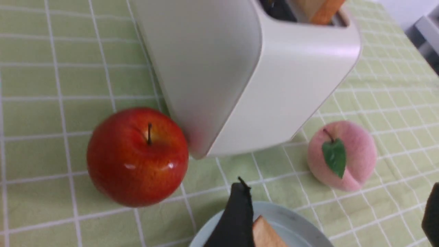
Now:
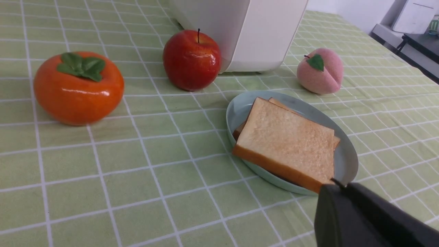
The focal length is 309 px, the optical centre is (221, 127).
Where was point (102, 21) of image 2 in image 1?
[12, 36]
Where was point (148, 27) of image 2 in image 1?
[94, 47]
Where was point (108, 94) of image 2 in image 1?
out of view
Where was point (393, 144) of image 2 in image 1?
out of view
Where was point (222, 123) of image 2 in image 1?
out of view
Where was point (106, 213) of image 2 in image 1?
out of view
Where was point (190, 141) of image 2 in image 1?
out of view
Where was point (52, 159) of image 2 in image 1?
out of view
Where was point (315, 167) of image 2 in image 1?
out of view
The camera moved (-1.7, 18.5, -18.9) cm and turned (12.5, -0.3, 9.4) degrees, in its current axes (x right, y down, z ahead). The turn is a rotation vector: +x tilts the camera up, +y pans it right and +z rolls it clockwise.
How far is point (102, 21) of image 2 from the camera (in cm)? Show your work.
In image 1: (12, 36)
Lens distortion: small
Without the rotation = (12, 36) rotated by (-12.5, 0.3, -9.4) degrees = (14, 139)
Disparity in y = 139 - 21 = 118 px
Pixels from centre = 139 - 127 = 12 px
Depth = (focal length × move down - pixels from centre × move ahead) / disparity = (309 × 18.5 - 12 × (-18.9)) / 118 = (5716.5 - (-226.8)) / 118 = 5943.3 / 118 = 50.4 cm
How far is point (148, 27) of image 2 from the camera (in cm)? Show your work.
In image 1: (94, 47)
Lens distortion: small
Without the rotation = (94, 47) rotated by (-12.5, 0.3, -9.4) degrees = (93, 137)
Disparity in y = 137 - 27 = 110 px
Pixels from centre = 137 - 127 = 10 px
Depth = (focal length × move down - pixels from centre × move ahead) / disparity = (309 × 18.5 - 10 × (-18.9)) / 110 = (5716.5 - (-189)) / 110 = 5905.5 / 110 = 53.7 cm
